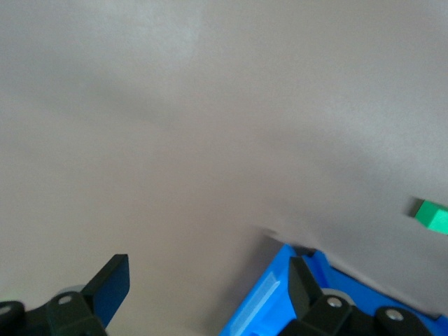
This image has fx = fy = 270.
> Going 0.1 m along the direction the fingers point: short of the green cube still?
Yep
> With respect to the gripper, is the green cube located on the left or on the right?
Right
